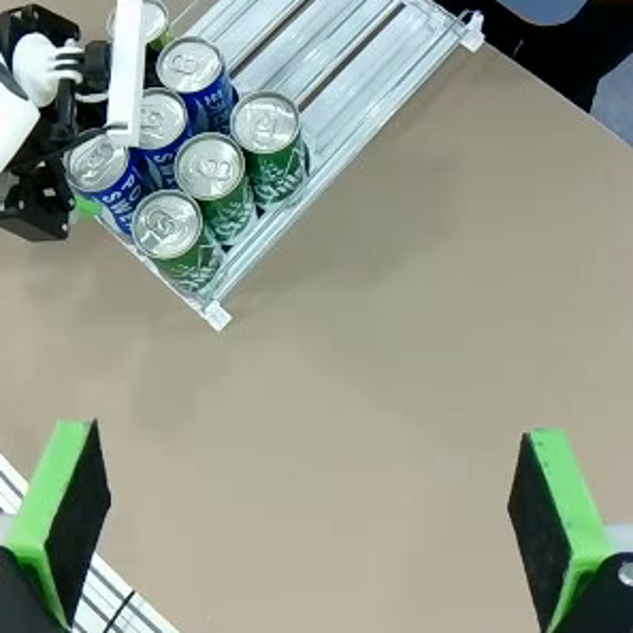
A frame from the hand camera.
* **the green can located at <209, 167> width (real) (mm):** 40
